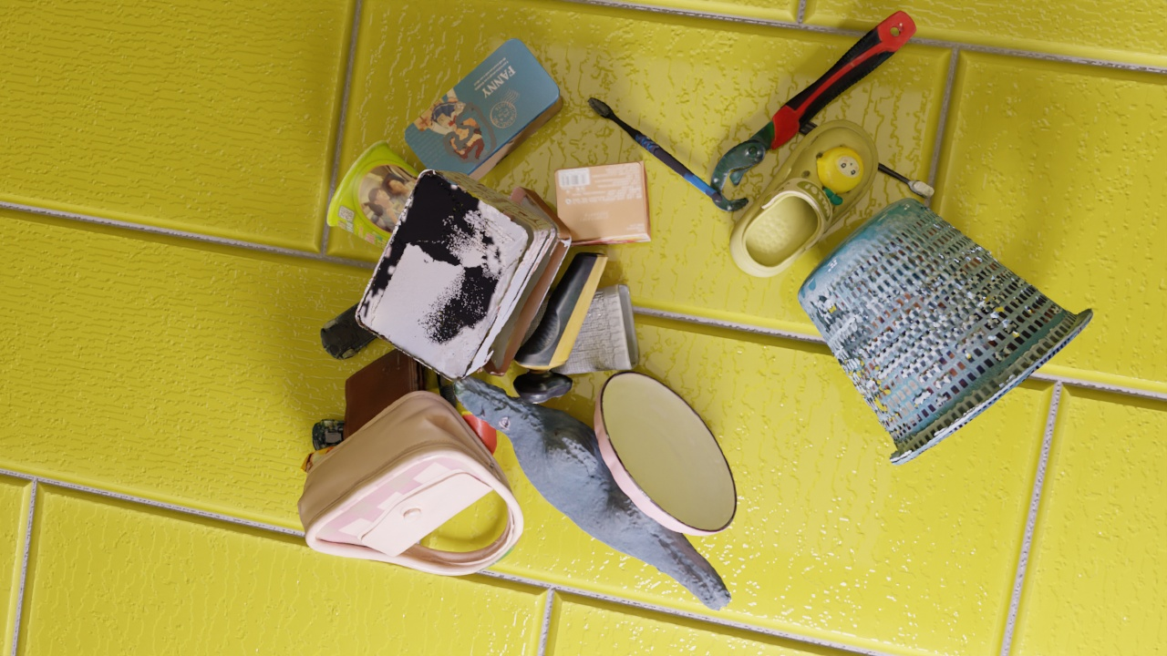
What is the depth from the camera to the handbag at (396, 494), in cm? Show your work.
Edges: (298, 510), (521, 510)
Physical size parallel to the image plane ≈ 24.0 cm
Size in pixels = 521 - 298 = 223 px
Focal length ≈ 840 px
Distance from the camera = focal length * physical size / size in pixels = 840 * 24.0 / 223 = 90.4 cm
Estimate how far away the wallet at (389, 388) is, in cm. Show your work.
Edges: (344, 417), (423, 367)
Physical size parallel to the image plane ≈ 10.4 cm
Size in pixels = sqrt((423 - 344)^2 + (417 - 367)^2) = 93 px
Distance from the camera = focal length * physical size / size in pixels = 840 * 10.4 / 93 = 93.9 cm
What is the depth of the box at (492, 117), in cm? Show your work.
Edges: (425, 168), (543, 67)
Physical size parallel to the image plane ≈ 17.2 cm
Size in pixels = sqrt((543 - 425)^2 + (168 - 67)^2) = 155 px
Distance from the camera = focal length * physical size / size in pixels = 840 * 17.2 / 155 = 93.2 cm
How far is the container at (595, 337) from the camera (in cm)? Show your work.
Edges: (605, 287), (604, 372)
Physical size parallel to the image plane ≈ 9.3 cm
Size in pixels = sqrt((605 - 604)^2 + (372 - 287)^2) = 85 px
Distance from the camera = focal length * physical size / size in pixels = 840 * 9.3 / 85 = 91.9 cm
